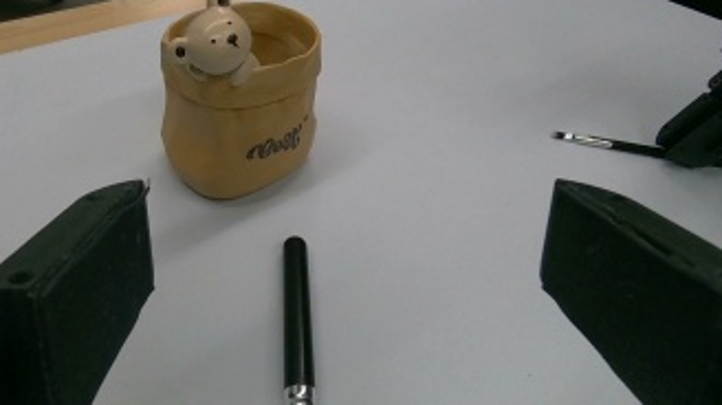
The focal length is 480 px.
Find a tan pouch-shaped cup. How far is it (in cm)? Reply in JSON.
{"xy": [236, 128], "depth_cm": 22.6}
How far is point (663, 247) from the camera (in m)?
0.07
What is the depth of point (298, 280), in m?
0.21
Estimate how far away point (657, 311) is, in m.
0.07
